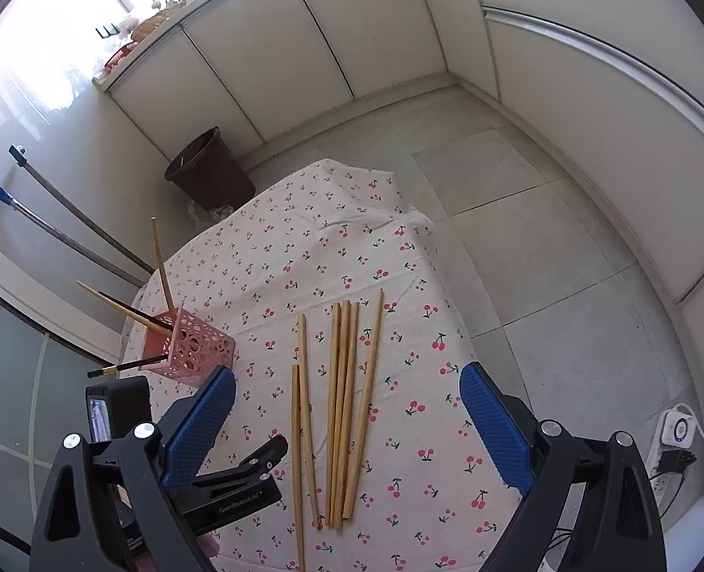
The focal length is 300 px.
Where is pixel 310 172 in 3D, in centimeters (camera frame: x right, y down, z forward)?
(-7.3, -19.8, 48.7)

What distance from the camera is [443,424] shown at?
9.03 inches

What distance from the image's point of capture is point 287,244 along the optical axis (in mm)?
410

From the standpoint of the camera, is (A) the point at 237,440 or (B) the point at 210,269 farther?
(B) the point at 210,269

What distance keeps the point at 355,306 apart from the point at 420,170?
61.1 cm

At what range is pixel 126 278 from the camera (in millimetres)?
577

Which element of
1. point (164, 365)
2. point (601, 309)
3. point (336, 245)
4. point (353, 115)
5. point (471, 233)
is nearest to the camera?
point (164, 365)

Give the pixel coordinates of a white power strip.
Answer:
[660,489]

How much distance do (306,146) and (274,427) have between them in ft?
3.61

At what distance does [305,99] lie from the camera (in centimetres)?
95.6

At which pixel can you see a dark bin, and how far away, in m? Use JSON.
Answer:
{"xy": [210, 168], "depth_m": 0.850}

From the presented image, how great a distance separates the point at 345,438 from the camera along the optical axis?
0.25m

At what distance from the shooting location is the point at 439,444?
0.726 feet

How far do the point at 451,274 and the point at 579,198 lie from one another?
403 millimetres

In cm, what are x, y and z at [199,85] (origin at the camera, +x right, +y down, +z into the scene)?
(-55.8, -74.1, 79.5)

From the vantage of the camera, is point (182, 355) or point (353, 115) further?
point (353, 115)

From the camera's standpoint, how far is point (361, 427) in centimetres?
25.2

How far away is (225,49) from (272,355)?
3.413 feet

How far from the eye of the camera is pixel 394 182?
0.47 m
